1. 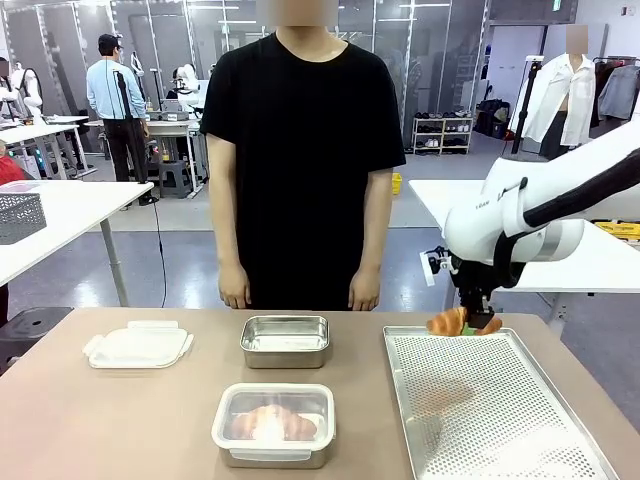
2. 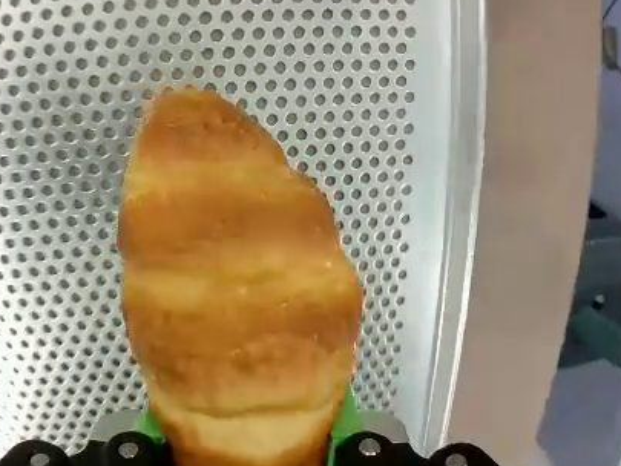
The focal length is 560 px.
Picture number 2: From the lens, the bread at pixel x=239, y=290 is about 10.0 cm away.
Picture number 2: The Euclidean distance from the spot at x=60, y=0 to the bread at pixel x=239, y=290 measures 15.1 cm.
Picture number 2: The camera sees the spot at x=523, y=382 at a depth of 31.4 cm.
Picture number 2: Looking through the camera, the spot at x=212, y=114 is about 10.6 cm away.
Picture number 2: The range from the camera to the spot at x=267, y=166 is 10.7 cm.
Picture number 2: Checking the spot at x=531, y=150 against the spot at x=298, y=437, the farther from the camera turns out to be the spot at x=531, y=150.
